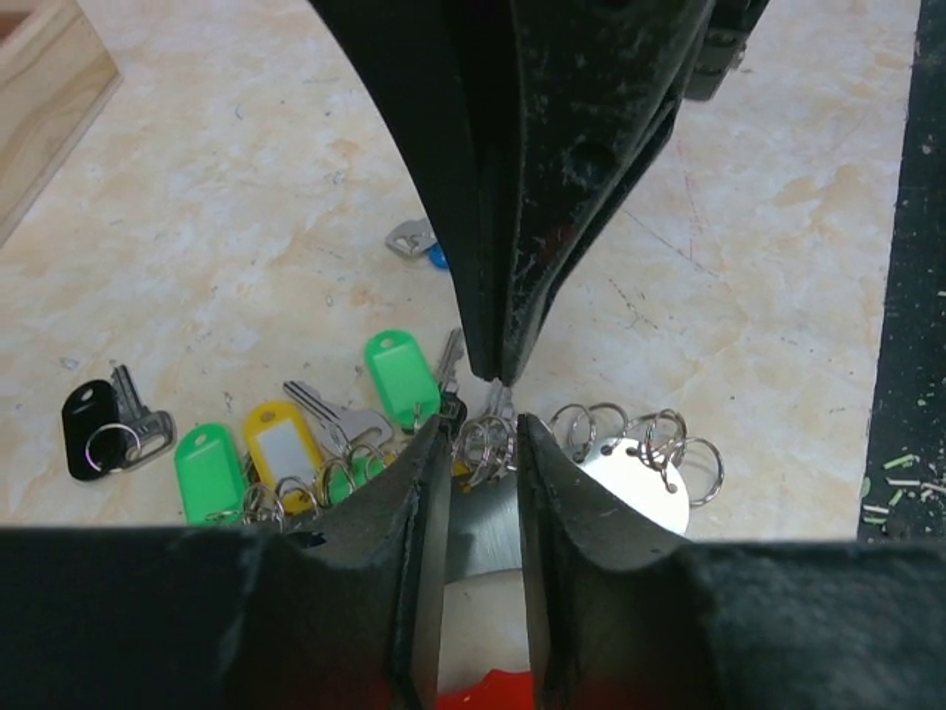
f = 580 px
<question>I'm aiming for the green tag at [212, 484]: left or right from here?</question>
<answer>Left</answer>
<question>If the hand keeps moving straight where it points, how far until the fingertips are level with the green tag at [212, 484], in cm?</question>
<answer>1.5 centimeters</answer>
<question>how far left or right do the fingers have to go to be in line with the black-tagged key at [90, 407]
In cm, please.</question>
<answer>Left by 16.0 centimeters</answer>
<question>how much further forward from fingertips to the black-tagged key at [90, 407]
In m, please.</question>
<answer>0.051 meters</answer>
